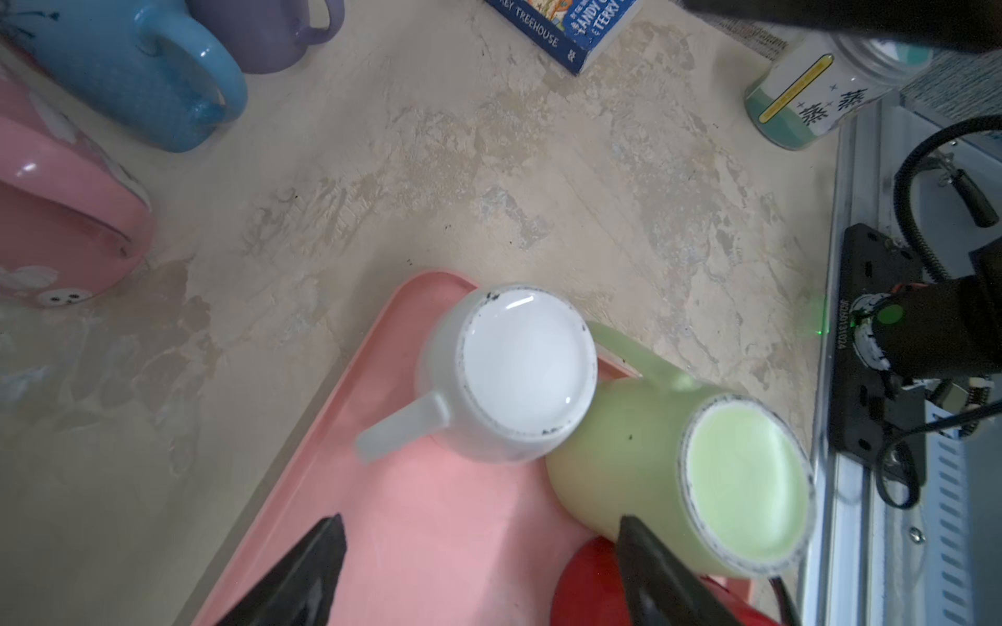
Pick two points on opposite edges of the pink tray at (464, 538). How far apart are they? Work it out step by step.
Physical size ~ 16.2 cm
Edges: (305, 436), (554, 587)
Apparent size = sqrt((554 - 305)**2 + (587 - 436)**2) = 291 px
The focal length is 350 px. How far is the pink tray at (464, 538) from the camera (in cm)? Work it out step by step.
Distance from the camera = focal length * physical size / apparent size = 350 * 16.2 / 291 = 19.5 cm
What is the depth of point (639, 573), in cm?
8.3
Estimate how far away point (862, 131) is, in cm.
36.8
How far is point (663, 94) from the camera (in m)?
0.329
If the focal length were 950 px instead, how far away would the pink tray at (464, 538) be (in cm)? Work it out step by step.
Distance from the camera = focal length * physical size / apparent size = 950 * 16.2 / 291 = 52.9 cm
